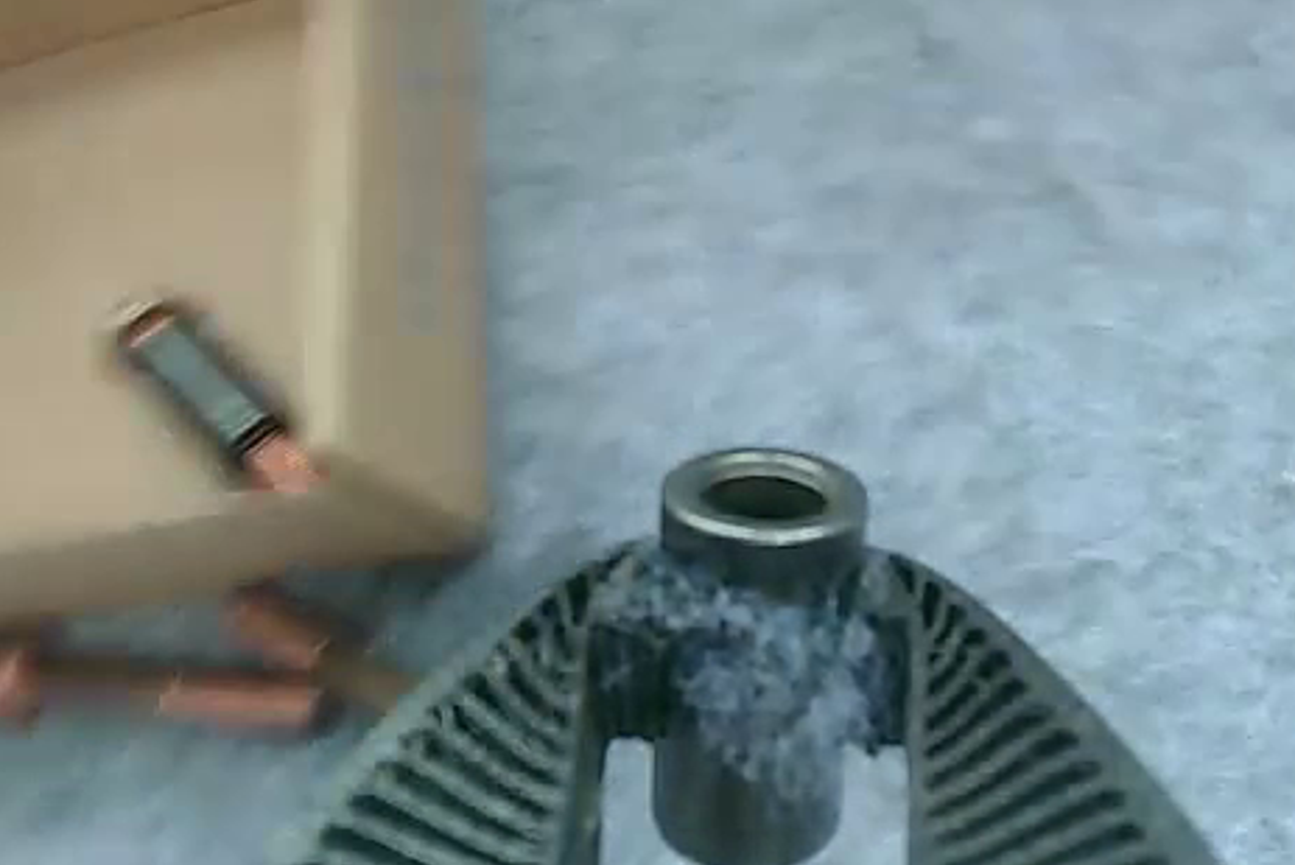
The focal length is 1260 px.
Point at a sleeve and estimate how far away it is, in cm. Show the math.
Pixel: (764, 561)
Endpoints: (649, 675), (873, 642)
Apparent size = √((873 − 649)² + (675 − 642)²) = 226 px
Physical size ≈ 1.9 cm
Depth = focal length × physical size ÷ apparent size = 1260 × 1.9 ÷ 226 = 10.6 cm
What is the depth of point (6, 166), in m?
0.311
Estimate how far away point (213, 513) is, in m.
0.210
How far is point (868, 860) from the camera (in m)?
0.205
